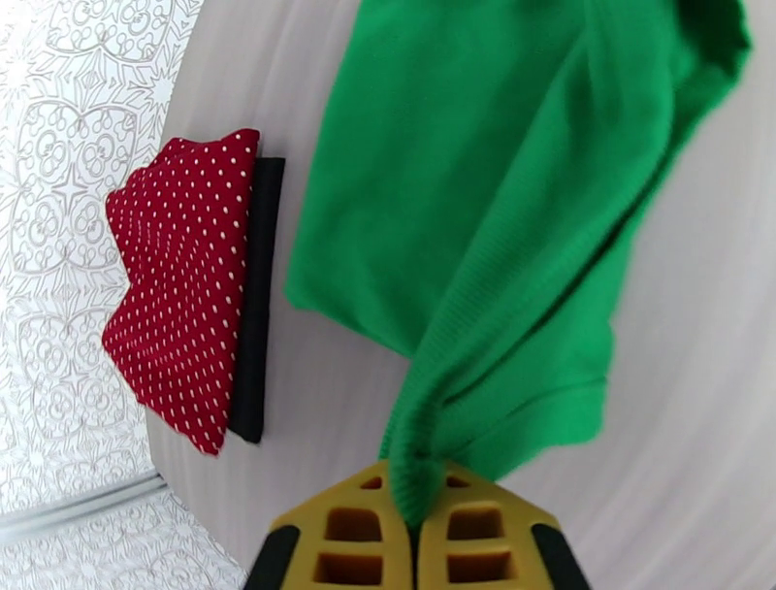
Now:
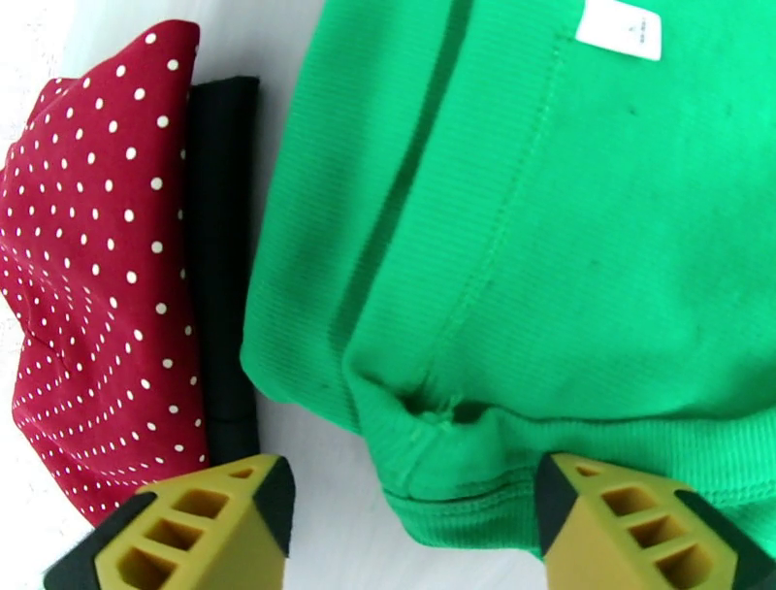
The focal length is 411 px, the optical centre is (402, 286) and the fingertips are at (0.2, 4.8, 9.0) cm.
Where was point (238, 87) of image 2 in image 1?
[276, 162]
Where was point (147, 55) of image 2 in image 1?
[236, 144]
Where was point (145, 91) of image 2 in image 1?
[235, 159]
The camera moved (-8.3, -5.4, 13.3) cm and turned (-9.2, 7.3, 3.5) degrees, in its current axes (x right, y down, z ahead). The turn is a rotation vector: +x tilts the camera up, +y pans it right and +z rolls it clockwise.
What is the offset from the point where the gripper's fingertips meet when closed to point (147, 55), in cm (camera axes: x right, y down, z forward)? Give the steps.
Match in image 1: (236, 144)
Lens distortion: too large to triangulate
Estimated depth ≈ 8.3 cm
Right of the camera ≈ -7.3 cm
Down from the camera ≈ -6.6 cm
Offset = (right, down, depth) - fingertips = (-7.3, -6.6, 8.3) - (0.2, 4.8, 9.0) = (-7.5, -11.4, -0.7) cm
Between the fingers? no
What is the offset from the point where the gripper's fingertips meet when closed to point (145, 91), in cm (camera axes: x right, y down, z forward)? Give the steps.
Match in image 1: (235, 159)
Lens distortion: small
With the camera's turn undone = (235, 159) rotated by (9.2, -7.3, -3.5) degrees = (145, 84)
Disparity in y = 84 - 91 = -7 px, too small to triangulate
Estimated depth ≈ 8.7 cm
Right of the camera ≈ -7.3 cm
Down from the camera ≈ -5.5 cm
Offset = (right, down, depth) - fingertips = (-7.3, -5.5, 8.7) - (0.2, 4.8, 9.0) = (-7.5, -10.3, -0.3) cm
Between the fingers? no
